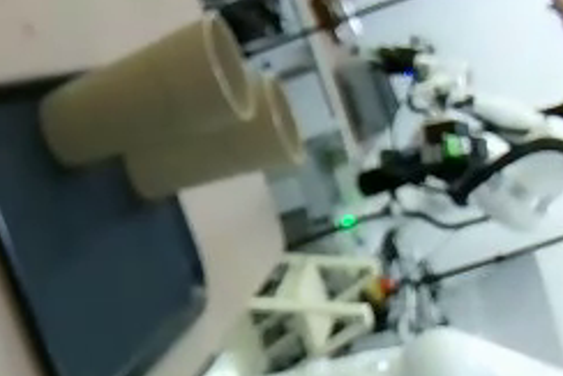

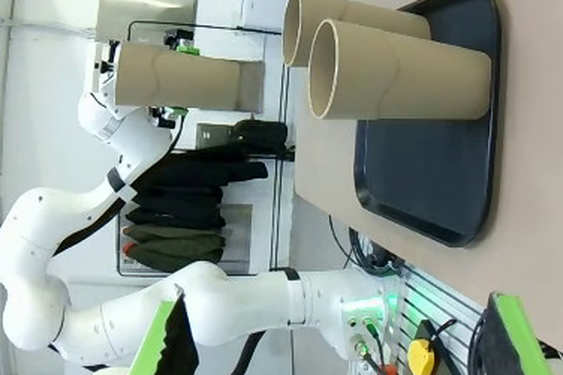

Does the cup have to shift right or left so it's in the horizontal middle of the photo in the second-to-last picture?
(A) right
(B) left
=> A
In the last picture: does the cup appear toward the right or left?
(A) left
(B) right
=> B
